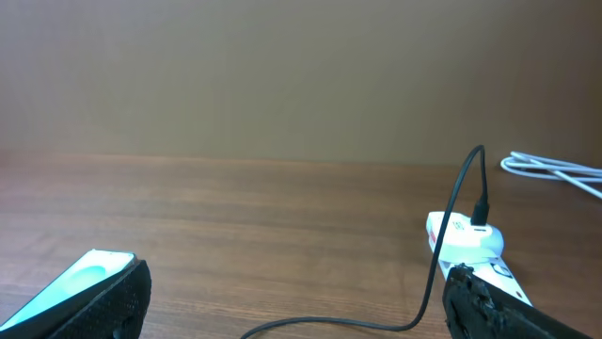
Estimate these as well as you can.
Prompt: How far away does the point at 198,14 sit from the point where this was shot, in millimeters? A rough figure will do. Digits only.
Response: 557

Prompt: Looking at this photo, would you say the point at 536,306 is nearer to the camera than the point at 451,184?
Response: Yes.

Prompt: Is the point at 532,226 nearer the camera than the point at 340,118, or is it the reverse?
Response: point at 532,226

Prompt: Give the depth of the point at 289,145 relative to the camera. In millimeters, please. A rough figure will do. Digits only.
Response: 646

